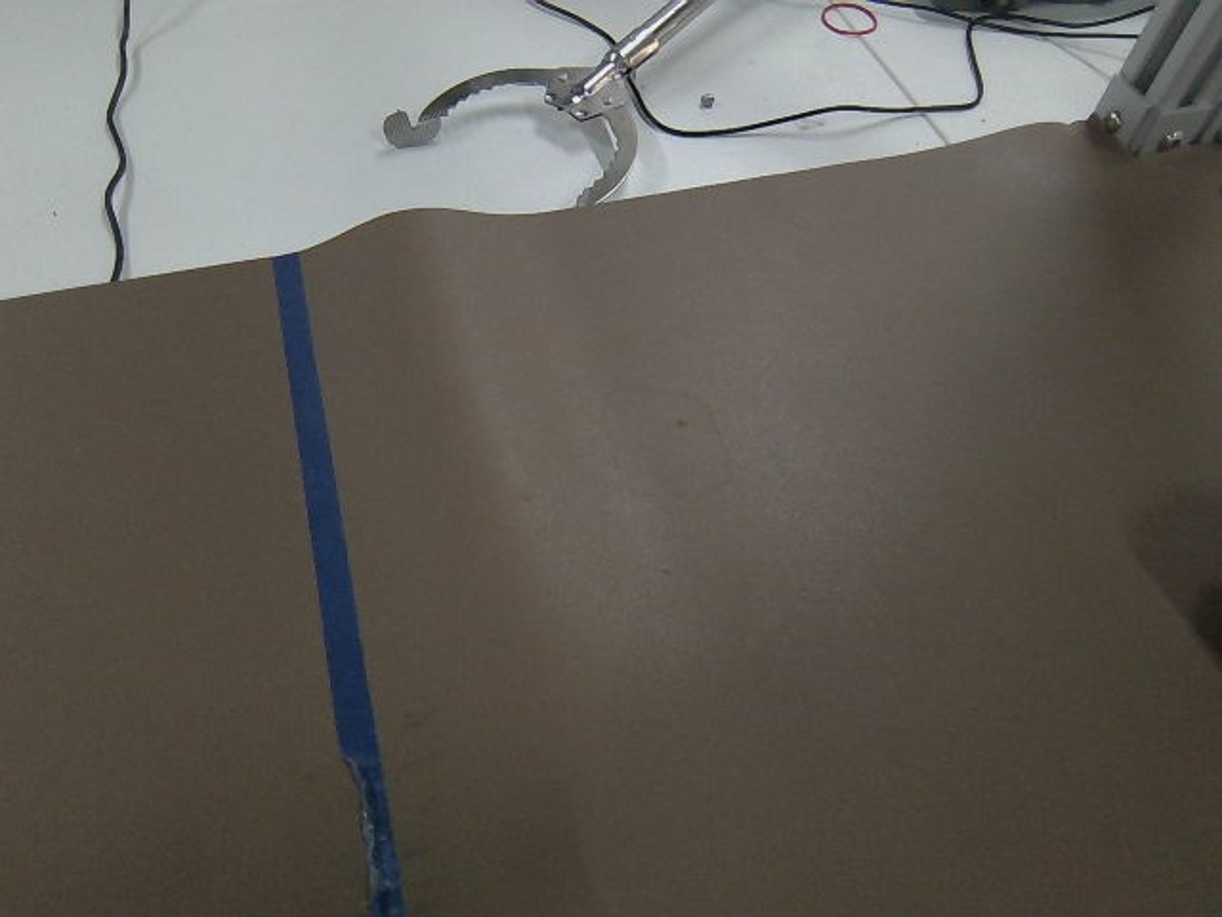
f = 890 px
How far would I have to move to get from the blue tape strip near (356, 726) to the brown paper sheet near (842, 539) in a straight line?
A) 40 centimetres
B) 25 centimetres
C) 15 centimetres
C
